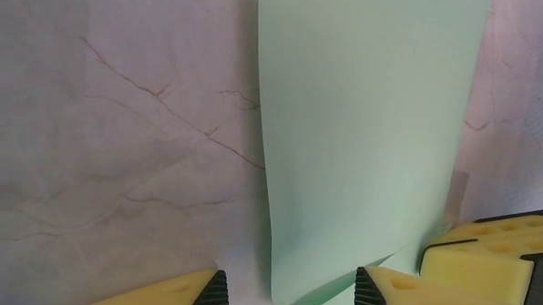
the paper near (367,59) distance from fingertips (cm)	6.6
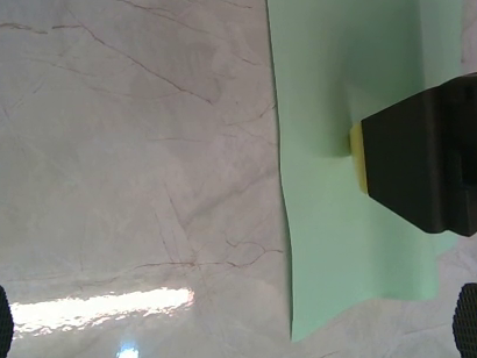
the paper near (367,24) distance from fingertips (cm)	19.3
